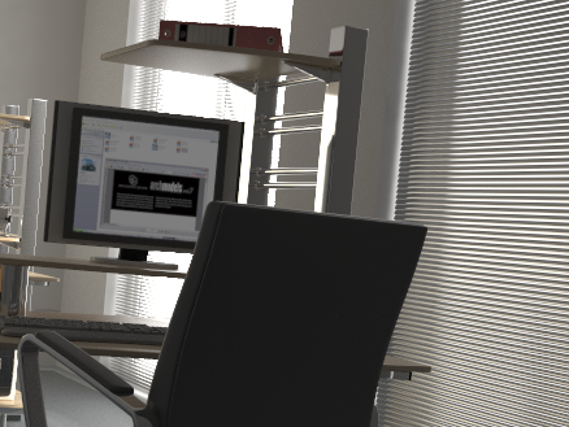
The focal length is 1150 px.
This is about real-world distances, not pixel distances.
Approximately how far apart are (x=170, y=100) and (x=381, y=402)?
2.60m

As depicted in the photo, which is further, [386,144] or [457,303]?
[386,144]

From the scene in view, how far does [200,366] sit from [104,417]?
13.6ft

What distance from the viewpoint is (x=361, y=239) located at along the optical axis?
2009 mm

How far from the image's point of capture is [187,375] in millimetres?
1851

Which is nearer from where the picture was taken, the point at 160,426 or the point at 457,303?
the point at 160,426

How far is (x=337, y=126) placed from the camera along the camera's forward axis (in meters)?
3.05

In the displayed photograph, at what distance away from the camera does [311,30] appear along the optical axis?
495cm

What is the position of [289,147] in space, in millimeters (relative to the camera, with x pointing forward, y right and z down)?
(5027, 17, -284)

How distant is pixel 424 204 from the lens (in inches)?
168

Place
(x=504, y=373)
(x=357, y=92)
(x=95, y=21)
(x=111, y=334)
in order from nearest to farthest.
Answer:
(x=111, y=334) → (x=357, y=92) → (x=504, y=373) → (x=95, y=21)

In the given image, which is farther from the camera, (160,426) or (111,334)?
(111,334)

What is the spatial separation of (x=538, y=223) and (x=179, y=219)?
1236mm

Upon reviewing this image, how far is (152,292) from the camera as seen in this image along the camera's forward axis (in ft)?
21.9

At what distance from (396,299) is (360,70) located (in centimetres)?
109

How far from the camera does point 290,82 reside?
11.0 feet

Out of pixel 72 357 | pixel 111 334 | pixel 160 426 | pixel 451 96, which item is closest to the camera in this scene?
pixel 160 426

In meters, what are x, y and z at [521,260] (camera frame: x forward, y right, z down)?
(3.76, 0.76, 0.15)

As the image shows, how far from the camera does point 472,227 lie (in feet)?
13.1

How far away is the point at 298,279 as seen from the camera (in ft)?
6.36

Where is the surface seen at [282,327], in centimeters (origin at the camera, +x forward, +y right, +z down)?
(196, 0, 19)

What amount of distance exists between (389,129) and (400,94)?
0.46 ft

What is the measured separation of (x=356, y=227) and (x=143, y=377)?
455cm
